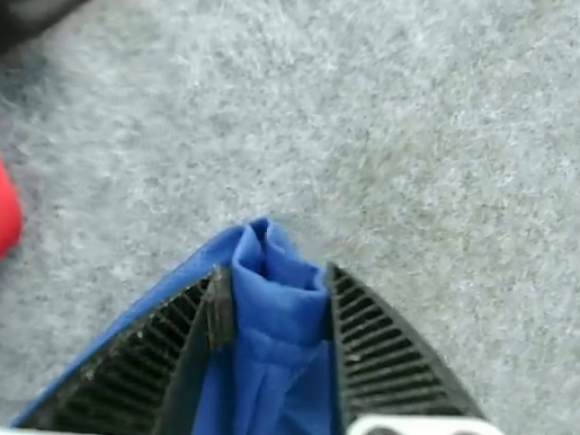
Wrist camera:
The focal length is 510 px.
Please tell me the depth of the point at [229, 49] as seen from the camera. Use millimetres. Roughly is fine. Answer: 138
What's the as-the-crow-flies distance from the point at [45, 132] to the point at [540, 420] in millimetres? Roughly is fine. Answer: 179
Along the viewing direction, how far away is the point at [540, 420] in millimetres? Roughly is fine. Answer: 182
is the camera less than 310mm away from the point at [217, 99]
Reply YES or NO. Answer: YES.
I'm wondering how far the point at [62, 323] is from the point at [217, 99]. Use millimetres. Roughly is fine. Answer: 69
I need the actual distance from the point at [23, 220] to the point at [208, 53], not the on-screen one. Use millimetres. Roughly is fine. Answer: 63
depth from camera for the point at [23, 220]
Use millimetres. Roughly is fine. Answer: 117
